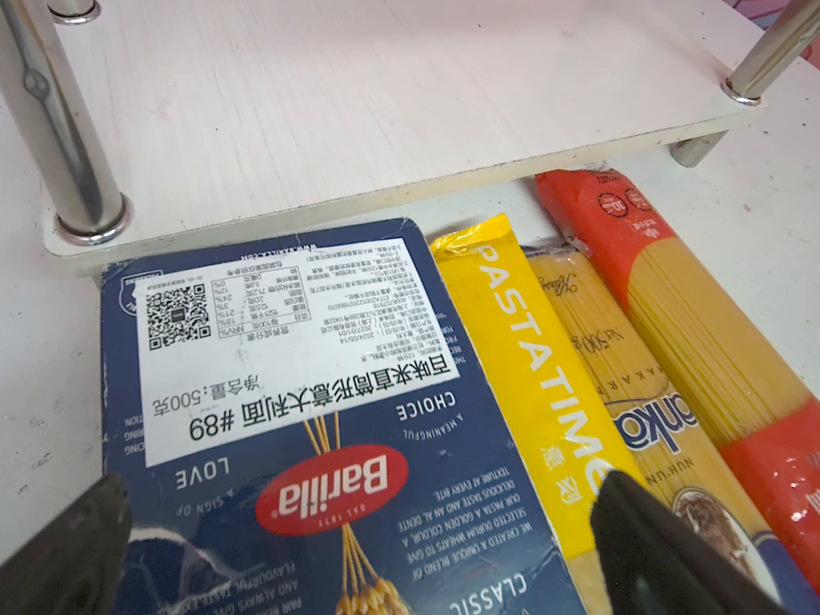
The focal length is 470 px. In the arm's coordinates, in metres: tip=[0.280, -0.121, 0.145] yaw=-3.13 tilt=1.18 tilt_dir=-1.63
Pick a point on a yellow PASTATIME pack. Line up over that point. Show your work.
Yellow PASTATIME pack: at (571, 444)
Going straight down, the gripper lands at: (321, 556)
Offset right in the picture ≈ 0.116 m
Offset up in the picture ≈ 0.047 m
Picture right, in the arm's axes = (cos(yaw), sin(yaw)) = (cos(-3.13), sin(-3.13)) = (-1.000, -0.012)
Picture up, in the arm's axes = (-sin(yaw), cos(yaw)) = (0.012, -1.000)
Move = offset right × picture right + offset up × picture up = 0.116 × (-1.000, -0.012) + 0.047 × (0.012, -1.000) = (-0.115, -0.048) m
Goal = tip + move = (0.280, -0.121) + (-0.115, -0.048) = (0.165, -0.169) m
Length of the move = √((-0.115)² + (-0.048)²) = 0.125 m
Lined up to begin with (within 0.02 m)? 0.125 ≥ 0.02, so no
